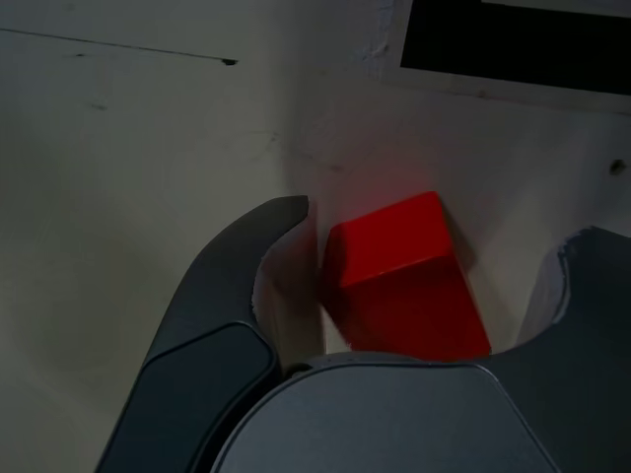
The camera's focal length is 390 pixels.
nearer the camera, point <148, 151> or the red cube near <399, 281> = red cube near <399, 281>
nearer the camera, point <397, 436> or point <343, 195> = point <397, 436>
nearer the camera, point <90, 207> or point <442, 122> = point <442, 122>
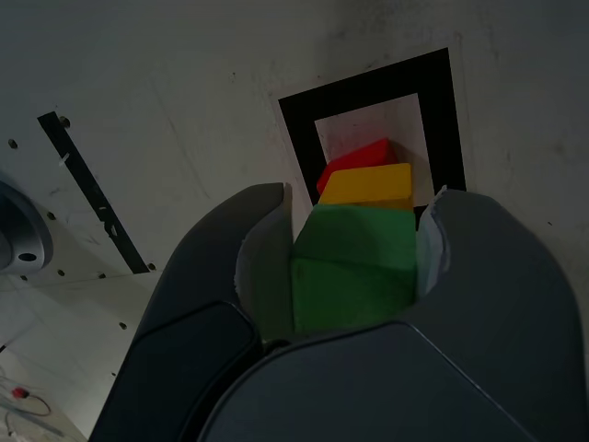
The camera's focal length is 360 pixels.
nearer the camera, the green cube near <354, 267> or the red cube near <362, 157> = green cube
nearer the camera, point <549, 159> or point <165, 228> = point <549, 159>
nearer the camera, point <564, 17> or point <271, 179> = point <564, 17>
